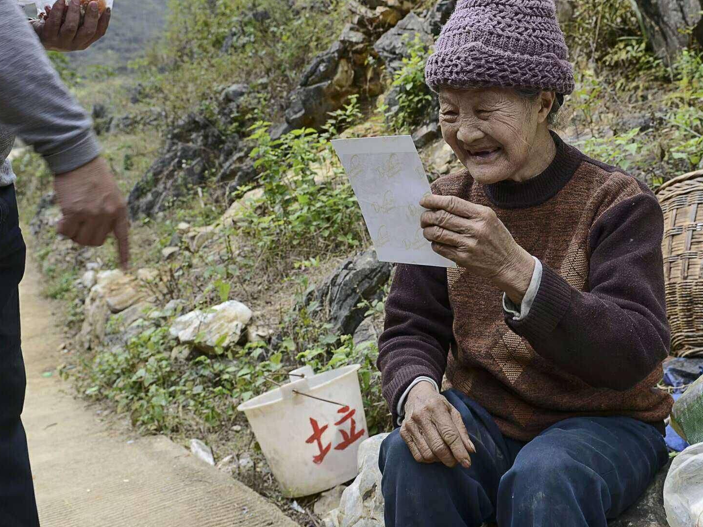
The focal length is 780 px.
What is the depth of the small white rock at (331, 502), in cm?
298.8
